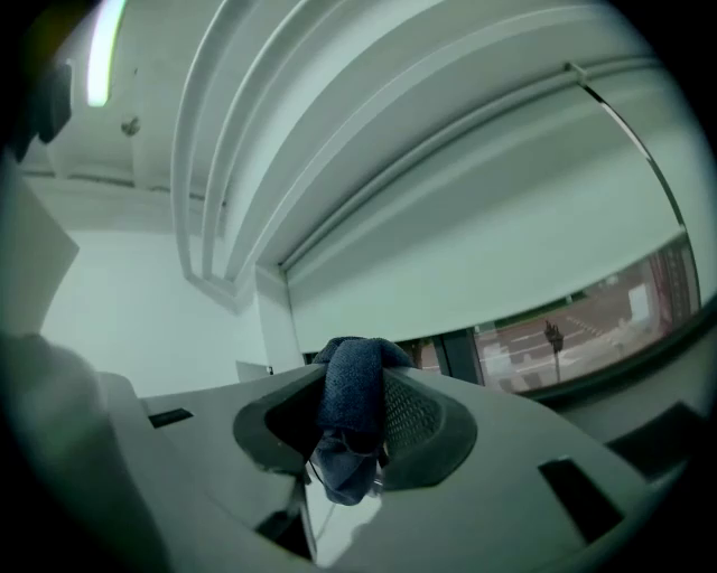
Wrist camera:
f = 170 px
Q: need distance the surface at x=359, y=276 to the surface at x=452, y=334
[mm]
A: Measured in 3D, the distance from the surface at x=359, y=276 to the surface at x=452, y=334 is 408 mm.
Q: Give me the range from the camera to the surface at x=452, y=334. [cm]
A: From the viewpoint of this photo, the surface at x=452, y=334 is 47.3 cm away.
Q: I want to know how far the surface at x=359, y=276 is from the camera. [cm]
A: From where the picture was taken, the surface at x=359, y=276 is about 69.9 cm away.
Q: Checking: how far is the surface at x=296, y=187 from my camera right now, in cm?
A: The surface at x=296, y=187 lies at roughly 64.5 cm from the camera.
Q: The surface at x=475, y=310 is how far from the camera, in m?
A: The surface at x=475, y=310 is at a depth of 0.410 m.
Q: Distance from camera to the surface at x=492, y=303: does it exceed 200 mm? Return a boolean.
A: true
